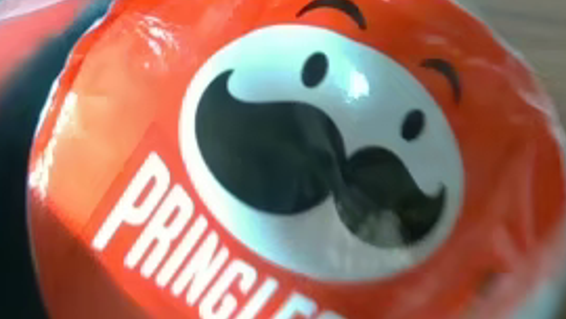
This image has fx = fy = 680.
I need the actual distance from the spot at 441,215 to the spot at 198,11, not the on-screen one. Measure in centimetres. Answer: It's about 3.9 cm.
Tell me the distance from the viewpoint to the spot at 198,11. Measure in centimetres. Answer: About 8.6 cm from the camera.
Need depth of the spot at 441,215 from the camera. Measure in centimetres. Answer: It's roughly 7.6 cm from the lens.
